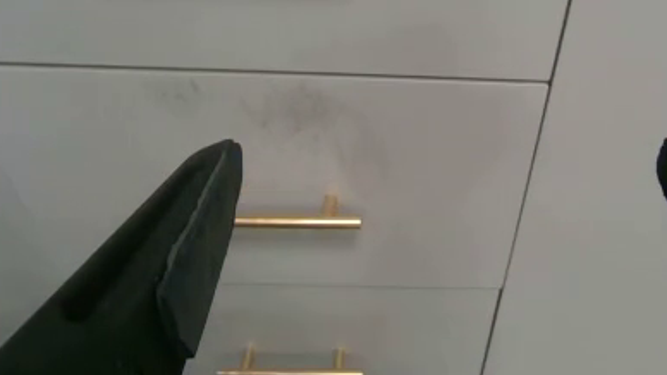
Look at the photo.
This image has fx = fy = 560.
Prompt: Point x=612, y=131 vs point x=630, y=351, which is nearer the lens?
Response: point x=612, y=131

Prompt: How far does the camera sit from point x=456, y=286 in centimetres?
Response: 58.5 centimeters

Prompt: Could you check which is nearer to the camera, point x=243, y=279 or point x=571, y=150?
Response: point x=571, y=150

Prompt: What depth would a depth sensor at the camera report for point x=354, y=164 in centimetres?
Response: 46.9 centimeters

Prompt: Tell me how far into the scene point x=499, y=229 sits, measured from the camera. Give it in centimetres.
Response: 52.1 centimeters

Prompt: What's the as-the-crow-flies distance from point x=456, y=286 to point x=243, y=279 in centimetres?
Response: 21.8 centimeters

